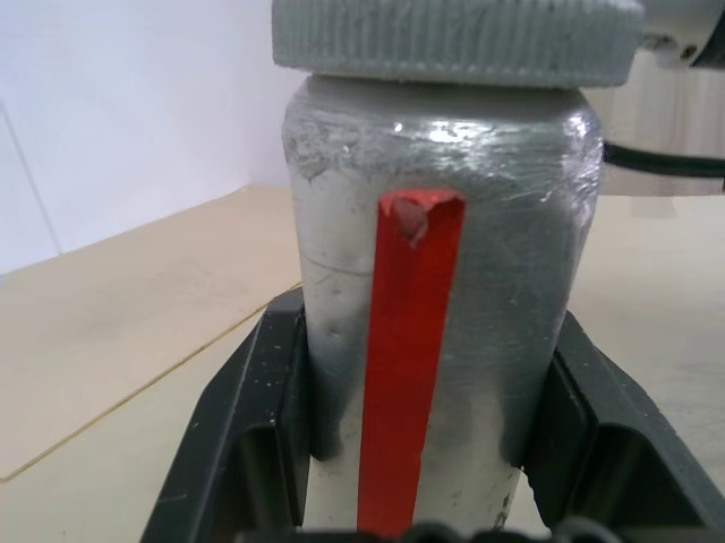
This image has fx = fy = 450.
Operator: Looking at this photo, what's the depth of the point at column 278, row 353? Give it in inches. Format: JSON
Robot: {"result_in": 2.7}
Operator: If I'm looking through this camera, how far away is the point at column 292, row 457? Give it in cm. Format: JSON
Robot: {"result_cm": 6.3}
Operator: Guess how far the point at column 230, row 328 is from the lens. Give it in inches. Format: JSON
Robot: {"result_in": 14.1}
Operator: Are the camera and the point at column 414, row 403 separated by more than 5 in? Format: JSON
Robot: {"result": false}
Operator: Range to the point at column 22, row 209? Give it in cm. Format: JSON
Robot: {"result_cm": 57.1}
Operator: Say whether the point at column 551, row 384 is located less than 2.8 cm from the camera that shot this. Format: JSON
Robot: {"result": false}
